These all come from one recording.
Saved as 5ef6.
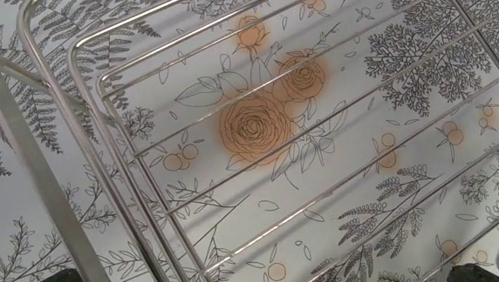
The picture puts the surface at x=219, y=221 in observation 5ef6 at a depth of 193 mm.
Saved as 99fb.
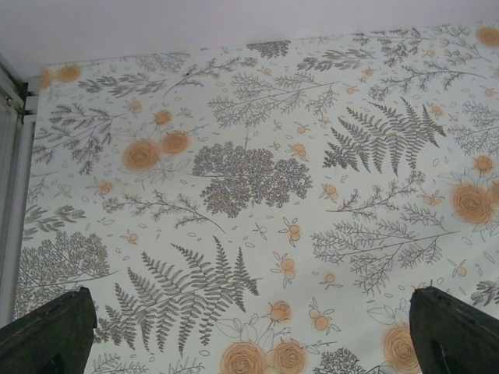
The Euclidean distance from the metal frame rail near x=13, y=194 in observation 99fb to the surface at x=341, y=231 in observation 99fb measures 364 mm.
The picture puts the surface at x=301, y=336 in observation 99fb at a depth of 305 mm.
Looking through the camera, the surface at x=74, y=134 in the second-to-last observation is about 193 mm away.
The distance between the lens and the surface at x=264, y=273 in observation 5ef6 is 190 mm.
